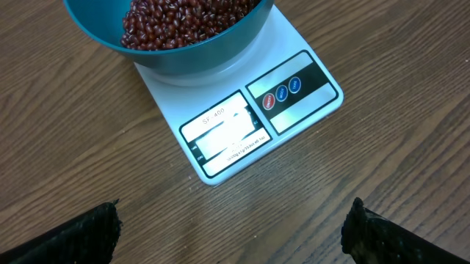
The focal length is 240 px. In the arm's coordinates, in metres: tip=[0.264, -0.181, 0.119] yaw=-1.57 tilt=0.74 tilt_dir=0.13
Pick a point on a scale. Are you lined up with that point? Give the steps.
Scale: at (239, 107)
Where the gripper would land if lowered vertically: (251, 208)
Gap right in the image ≈ -0.009 m
Gap up in the image ≈ 0.089 m
Image right, in the arm's axes = (cos(yaw), sin(yaw)) = (cos(-1.57), sin(-1.57)) = (0.001, -1.000)
Image up, in the arm's axes = (-sin(yaw), cos(yaw)) = (1.000, 0.001)
Move = gap right × image right + gap up × image up = -0.009 × (0.001, -1.000) + 0.089 × (1.000, 0.001) = (0.089, 0.009) m
Target = tip + move = (0.264, -0.181) + (0.089, 0.009) = (0.353, -0.172) m
Distance to move = √(0.089² + 0.009²) = 0.089 m
Lined up (within 0.02 m)? 0.089 ≥ 0.02, so no
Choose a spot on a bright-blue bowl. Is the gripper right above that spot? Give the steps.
Bright-blue bowl: at (97, 15)
Where the gripper would land if lowered vertically: (251, 208)
Gap right in the image ≈ -0.118 m
Gap up in the image ≈ 0.149 m
Image right, in the arm's axes = (cos(yaw), sin(yaw)) = (cos(-1.57), sin(-1.57)) = (0.001, -1.000)
Image up, in the arm's axes = (-sin(yaw), cos(yaw)) = (1.000, 0.001)
Move = gap right × image right + gap up × image up = -0.118 × (0.001, -1.000) + 0.149 × (1.000, 0.001) = (0.149, 0.118) m
Target = tip + move = (0.264, -0.181) + (0.149, 0.118) = (0.413, -0.063) m
Distance to move = √(0.149² + 0.118²) = 0.190 m
Lined up (within 0.02 m)? 0.190 ≥ 0.02, so no
